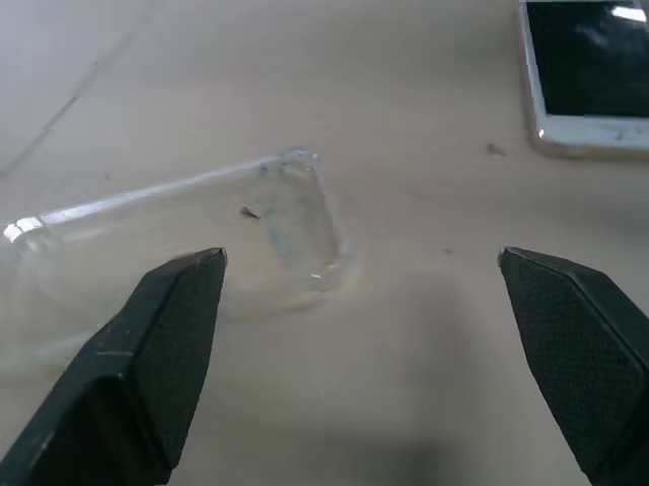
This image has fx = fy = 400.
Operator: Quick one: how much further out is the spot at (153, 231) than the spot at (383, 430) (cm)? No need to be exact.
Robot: 5 centimetres
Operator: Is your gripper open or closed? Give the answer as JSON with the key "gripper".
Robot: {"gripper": "open"}
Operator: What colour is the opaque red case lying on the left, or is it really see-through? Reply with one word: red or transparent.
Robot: Transparent
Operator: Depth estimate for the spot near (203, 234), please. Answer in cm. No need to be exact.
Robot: 15 centimetres
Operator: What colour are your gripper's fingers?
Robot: Your gripper's fingers are black.
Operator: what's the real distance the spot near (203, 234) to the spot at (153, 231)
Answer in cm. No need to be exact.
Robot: 2 centimetres
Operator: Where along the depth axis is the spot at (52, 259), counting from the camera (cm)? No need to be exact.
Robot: 15 centimetres
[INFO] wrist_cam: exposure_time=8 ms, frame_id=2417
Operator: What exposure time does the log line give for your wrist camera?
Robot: 8 ms
